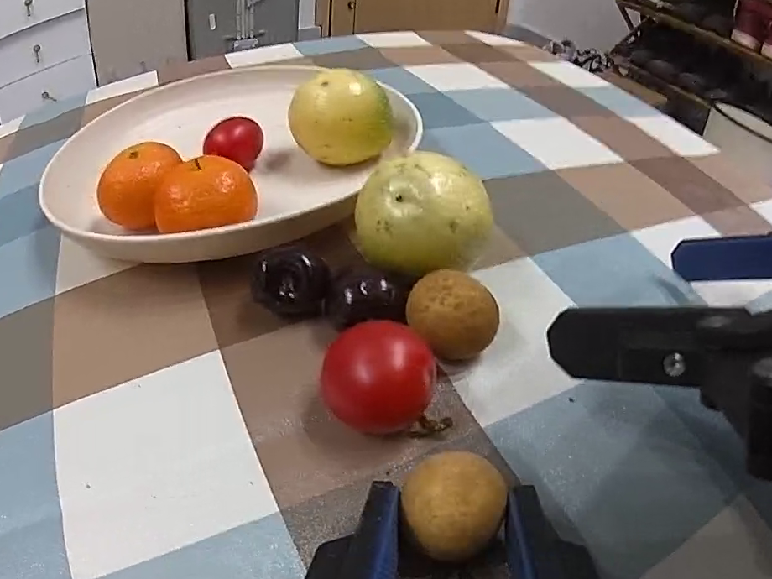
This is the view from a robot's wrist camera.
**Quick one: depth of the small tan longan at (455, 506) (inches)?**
4.4 inches

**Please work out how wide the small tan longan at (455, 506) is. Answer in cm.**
2.4 centimetres

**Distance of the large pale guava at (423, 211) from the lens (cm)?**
15.7 centimetres

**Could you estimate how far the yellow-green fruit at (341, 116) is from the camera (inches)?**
8.3 inches

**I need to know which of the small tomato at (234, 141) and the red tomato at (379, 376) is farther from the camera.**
the small tomato

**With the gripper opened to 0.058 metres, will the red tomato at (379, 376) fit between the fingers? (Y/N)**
Y

